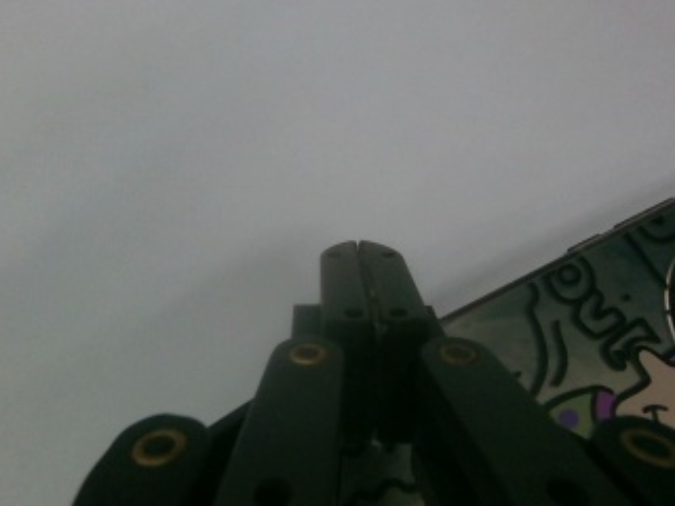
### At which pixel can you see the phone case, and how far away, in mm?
(625,338), 97 millimeters

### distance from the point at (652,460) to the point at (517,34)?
152 millimeters.

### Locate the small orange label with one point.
I can't see the small orange label here.

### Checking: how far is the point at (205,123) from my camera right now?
133 millimeters.

